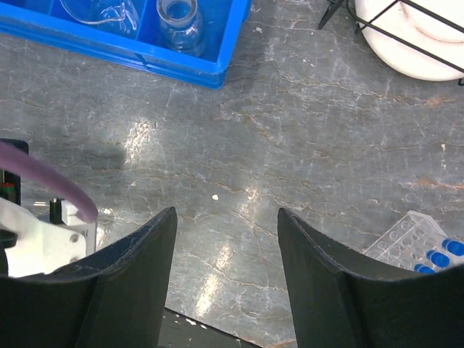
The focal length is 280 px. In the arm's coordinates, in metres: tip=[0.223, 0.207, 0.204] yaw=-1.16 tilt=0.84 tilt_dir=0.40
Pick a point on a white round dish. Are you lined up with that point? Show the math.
White round dish: at (403, 21)
Where the gripper would land if lowered straight down: (225, 187)
Error right in the picture ≈ 0.182 m
Error up in the picture ≈ 0.172 m
Picture right, in the arm's axes = (cos(yaw), sin(yaw)) = (cos(-1.16), sin(-1.16)) = (0.399, -0.917)
Picture up, in the arm's axes = (-sin(yaw), cos(yaw)) = (0.917, 0.399)
Move = error right × picture right + error up × picture up = 0.182 × (0.399, -0.917) + 0.172 × (0.917, 0.399) = (0.230, -0.098) m
Target = tip + move = (0.223, 0.207) + (0.230, -0.098) = (0.453, 0.109) m
Distance to move = √(0.230² + (-0.098)²) = 0.250 m
Lined up (within 0.02 m)? 0.250 ≥ 0.02, so no
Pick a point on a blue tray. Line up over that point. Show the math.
Blue tray: at (40, 21)
Where the gripper would land if lowered straight down: (225, 187)
Error right in the picture ≈ -0.157 m
Error up in the picture ≈ 0.150 m
Picture right, in the arm's axes = (cos(yaw), sin(yaw)) = (cos(-1.16), sin(-1.16)) = (0.399, -0.917)
Picture up, in the arm's axes = (-sin(yaw), cos(yaw)) = (0.917, 0.399)
Move = error right × picture right + error up × picture up = -0.157 × (0.399, -0.917) + 0.150 × (0.917, 0.399) = (0.075, 0.204) m
Target = tip + move = (0.223, 0.207) + (0.075, 0.204) = (0.298, 0.411) m
Distance to move = √(0.075² + 0.204²) = 0.217 m
Lined up already (within 0.02 m)? 0.217 ≥ 0.02, so no
